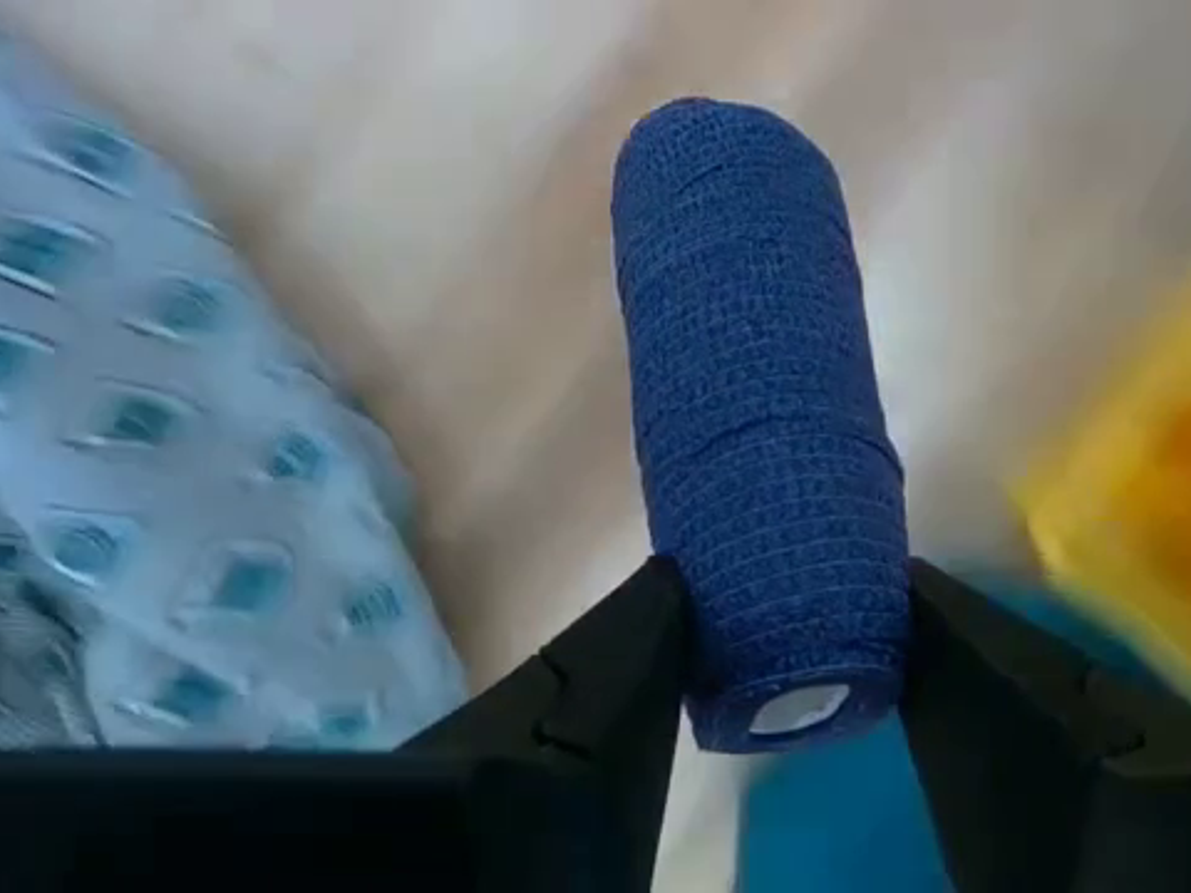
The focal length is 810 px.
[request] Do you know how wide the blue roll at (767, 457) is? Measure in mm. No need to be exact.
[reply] 35 mm
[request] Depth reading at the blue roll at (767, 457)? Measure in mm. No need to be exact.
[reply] 104 mm
